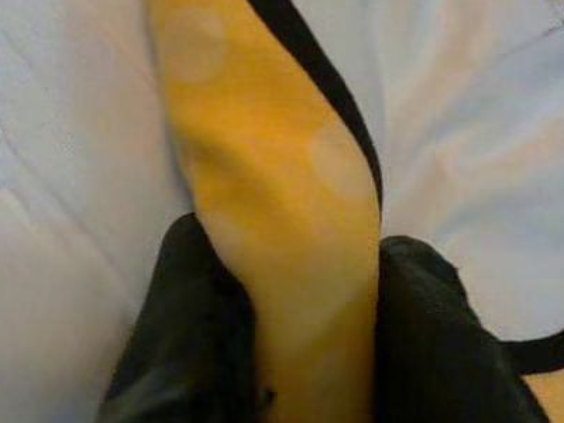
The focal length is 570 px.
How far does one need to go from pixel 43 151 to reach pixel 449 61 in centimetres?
7.9

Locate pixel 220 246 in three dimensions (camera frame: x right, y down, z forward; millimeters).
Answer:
(-8, 5, 77)

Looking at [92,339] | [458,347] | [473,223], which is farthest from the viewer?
[473,223]

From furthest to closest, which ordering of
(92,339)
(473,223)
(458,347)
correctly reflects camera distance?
(473,223) → (92,339) → (458,347)

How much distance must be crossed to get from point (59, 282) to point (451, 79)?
0.08m

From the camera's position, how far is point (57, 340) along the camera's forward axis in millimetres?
83

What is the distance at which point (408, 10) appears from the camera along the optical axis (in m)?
0.11

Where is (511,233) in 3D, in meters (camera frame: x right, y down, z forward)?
(0.044, 0.004, 0.112)

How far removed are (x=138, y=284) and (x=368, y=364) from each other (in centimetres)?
3.5

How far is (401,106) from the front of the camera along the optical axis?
0.11m

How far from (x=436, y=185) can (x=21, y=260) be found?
74 mm

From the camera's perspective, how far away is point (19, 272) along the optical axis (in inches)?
3.27

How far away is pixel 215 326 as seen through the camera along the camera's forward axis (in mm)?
64

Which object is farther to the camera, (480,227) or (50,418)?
(480,227)

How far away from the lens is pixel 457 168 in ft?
0.36

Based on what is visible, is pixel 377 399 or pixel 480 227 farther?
pixel 480 227

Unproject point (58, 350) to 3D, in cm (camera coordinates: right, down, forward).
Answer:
(-3.3, 2.0, 8.3)

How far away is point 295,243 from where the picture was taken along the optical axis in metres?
0.07

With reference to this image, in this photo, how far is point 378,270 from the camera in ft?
0.25

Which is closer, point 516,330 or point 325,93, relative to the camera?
point 325,93

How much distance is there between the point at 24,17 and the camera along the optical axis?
0.09m

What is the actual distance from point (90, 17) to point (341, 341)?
0.205ft

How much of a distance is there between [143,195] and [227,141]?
0.02 metres
